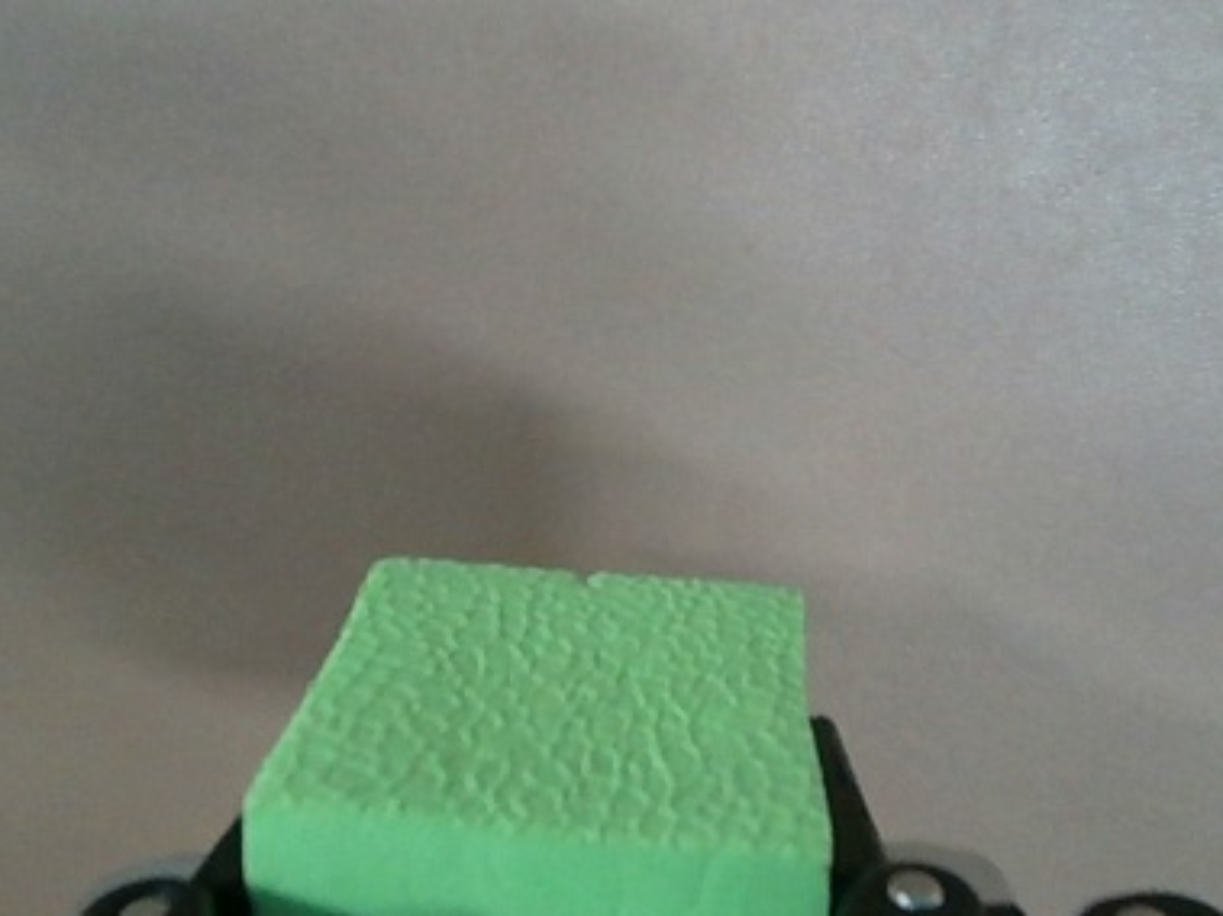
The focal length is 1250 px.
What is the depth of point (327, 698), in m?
0.140
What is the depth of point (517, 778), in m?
0.129
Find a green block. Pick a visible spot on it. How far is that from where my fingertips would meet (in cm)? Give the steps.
Where the fingertips would meet: at (566, 769), depth ≈ 16.4 cm
Green block: at (537, 817), depth ≈ 12.4 cm
Forward = object depth - fingertip depth = 12.4 - 16.4 = -4.0 cm
Right of the fingertips ≈ 0.0 cm
Down from the fingertips ≈ -1.0 cm
Distance = sqrt(forward^2 + right^2 + down^2) = sqrt((-4.0)^2 + 0.0^2 + (-1.0)^2) = 4.1 cm
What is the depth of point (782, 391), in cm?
23.4
